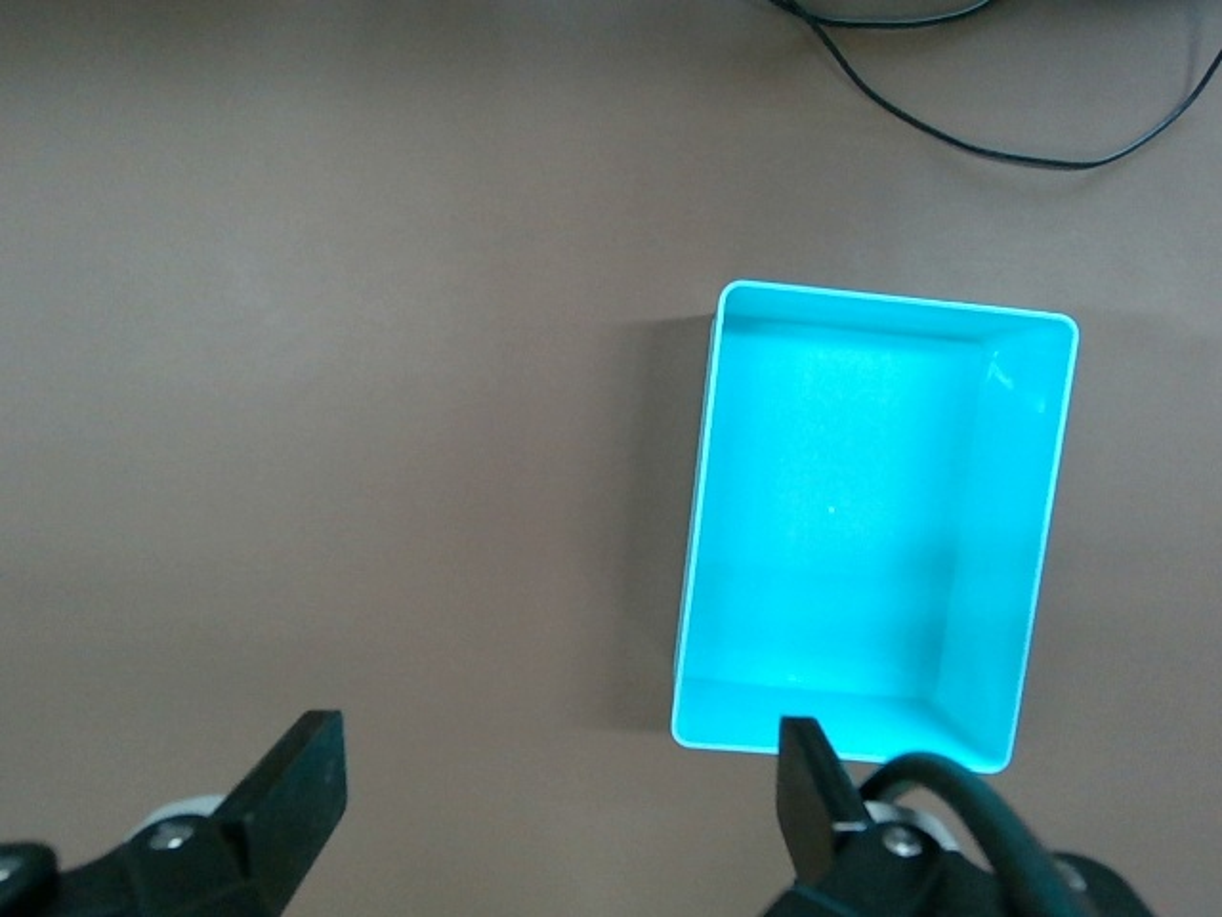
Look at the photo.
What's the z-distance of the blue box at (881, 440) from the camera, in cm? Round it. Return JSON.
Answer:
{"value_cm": 59}
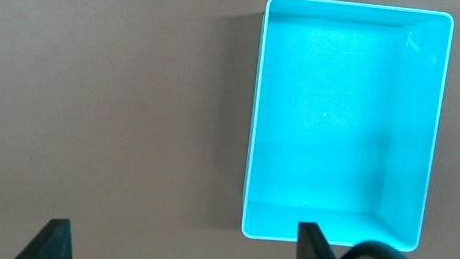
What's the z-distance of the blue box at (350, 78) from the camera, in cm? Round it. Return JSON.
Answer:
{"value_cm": 59}
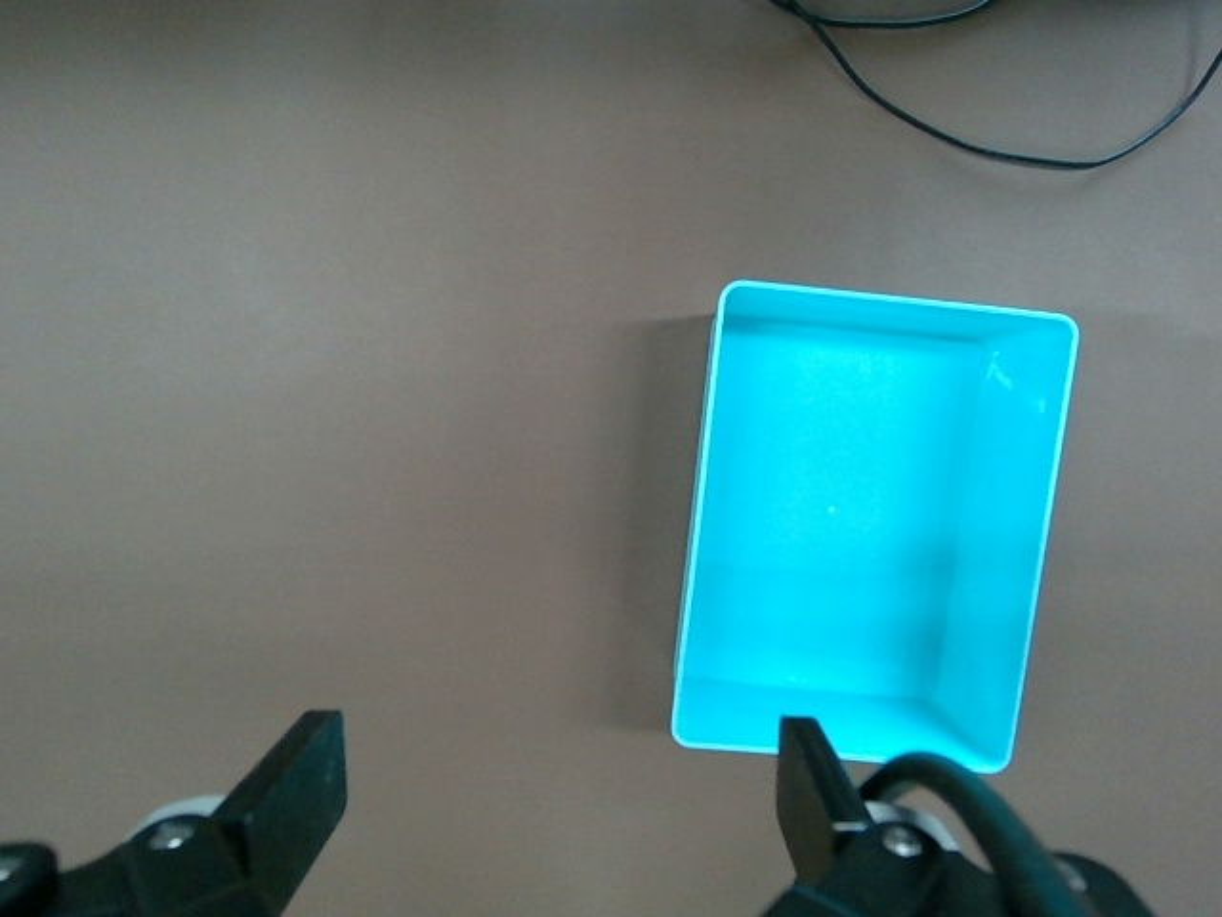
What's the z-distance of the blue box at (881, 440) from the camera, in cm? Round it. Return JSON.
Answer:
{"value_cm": 59}
